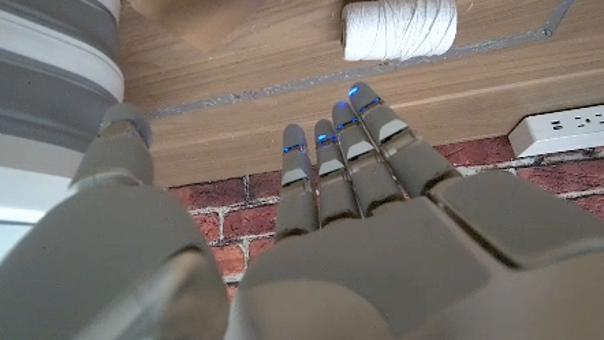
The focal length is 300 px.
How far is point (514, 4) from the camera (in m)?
0.313
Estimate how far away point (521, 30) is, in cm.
34.7
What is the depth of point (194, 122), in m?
0.460
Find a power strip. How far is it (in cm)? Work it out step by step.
Position in the image: (581, 127)
Edges: (566, 111), (571, 149)
Apparent size = √((571 − 566)² + (149 − 111)²) = 38 px
Actual size ≈ 6.3 cm
Depth = focal length × actual size ÷ apparent size = 300 × 6.3 ÷ 38 = 49.7 cm
